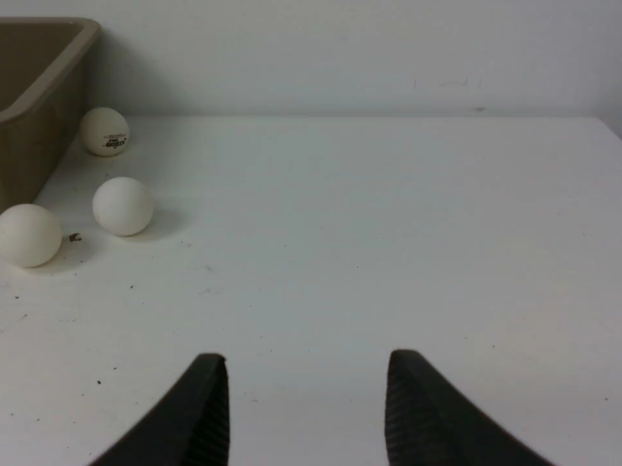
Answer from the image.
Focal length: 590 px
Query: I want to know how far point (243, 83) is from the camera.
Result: That's 565 millimeters.
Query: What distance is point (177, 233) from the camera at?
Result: That's 412 millimeters.
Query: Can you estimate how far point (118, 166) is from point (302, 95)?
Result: That's roughly 191 millimeters.
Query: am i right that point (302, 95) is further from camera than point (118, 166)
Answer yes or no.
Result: Yes
